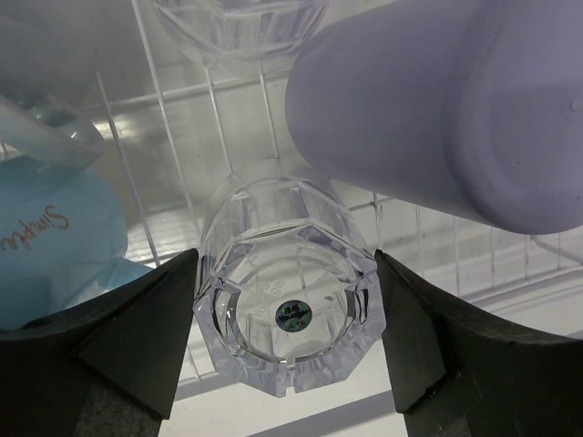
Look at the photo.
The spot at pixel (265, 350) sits 12.3 cm from the camera.
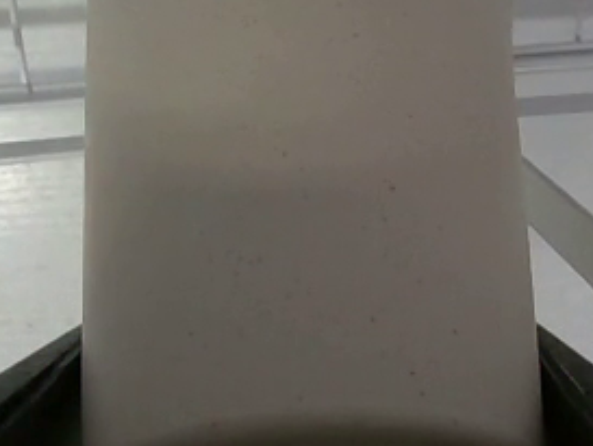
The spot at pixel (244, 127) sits 10.6 cm from the camera.
